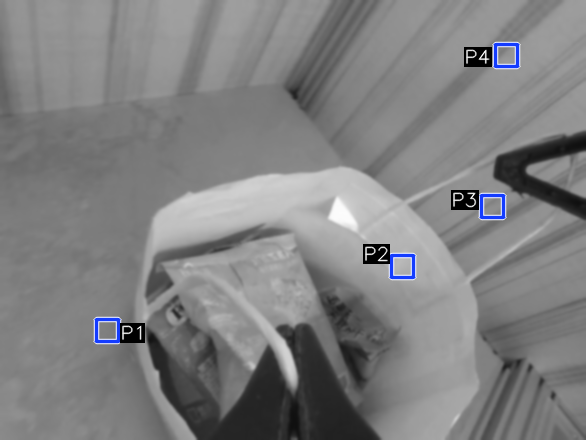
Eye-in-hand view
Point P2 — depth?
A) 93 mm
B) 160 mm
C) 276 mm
C
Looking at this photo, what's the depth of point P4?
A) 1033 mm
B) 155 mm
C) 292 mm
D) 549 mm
D
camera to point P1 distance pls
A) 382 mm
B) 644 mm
A
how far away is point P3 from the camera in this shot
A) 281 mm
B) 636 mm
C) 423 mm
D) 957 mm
B
